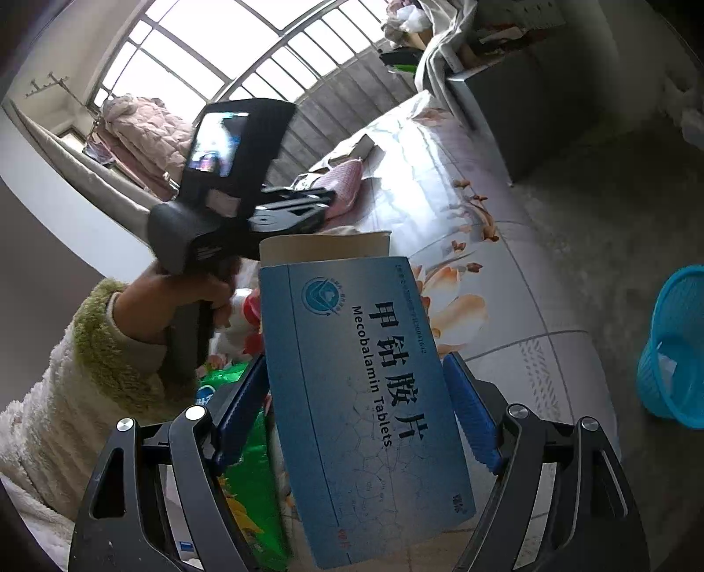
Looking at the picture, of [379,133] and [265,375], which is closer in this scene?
[265,375]

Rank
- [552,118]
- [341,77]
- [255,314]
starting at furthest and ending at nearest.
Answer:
[341,77], [552,118], [255,314]

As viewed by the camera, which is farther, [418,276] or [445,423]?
[418,276]

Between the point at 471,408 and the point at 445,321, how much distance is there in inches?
3.42

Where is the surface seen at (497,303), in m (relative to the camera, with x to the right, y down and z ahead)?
(0.083, 0.009, 0.147)

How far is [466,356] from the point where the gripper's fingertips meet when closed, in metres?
0.062

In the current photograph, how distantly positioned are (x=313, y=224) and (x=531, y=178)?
846 mm

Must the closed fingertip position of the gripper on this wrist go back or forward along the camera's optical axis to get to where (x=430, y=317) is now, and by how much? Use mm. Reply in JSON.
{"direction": "forward", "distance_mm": 45}

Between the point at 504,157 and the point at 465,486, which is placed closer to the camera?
the point at 465,486

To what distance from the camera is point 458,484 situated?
7.7cm

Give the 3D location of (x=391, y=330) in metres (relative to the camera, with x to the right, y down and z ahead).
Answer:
(0.012, 0.016, 0.101)

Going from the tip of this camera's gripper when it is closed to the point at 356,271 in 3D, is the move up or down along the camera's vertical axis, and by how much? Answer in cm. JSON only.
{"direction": "up", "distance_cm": 4.4}

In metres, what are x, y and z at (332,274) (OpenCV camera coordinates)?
(-0.010, -0.006, 0.104)

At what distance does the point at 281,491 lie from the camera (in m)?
0.169

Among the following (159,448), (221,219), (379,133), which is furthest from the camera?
(379,133)

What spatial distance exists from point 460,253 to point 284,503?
23.8cm

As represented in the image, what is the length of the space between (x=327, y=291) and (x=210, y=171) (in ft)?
0.371

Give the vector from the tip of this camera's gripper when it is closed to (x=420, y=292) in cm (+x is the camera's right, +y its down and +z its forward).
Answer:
(4.3, -3.4, 6.1)

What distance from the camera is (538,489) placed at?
0.081m

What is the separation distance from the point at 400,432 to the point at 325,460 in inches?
1.09

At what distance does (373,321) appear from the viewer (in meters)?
0.101

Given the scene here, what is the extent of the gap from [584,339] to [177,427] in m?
0.199

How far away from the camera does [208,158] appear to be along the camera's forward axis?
137 mm

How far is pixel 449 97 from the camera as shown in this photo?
0.626m

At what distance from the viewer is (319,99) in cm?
158.3

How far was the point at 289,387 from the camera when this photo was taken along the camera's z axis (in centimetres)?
8.8

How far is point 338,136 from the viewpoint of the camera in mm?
1814
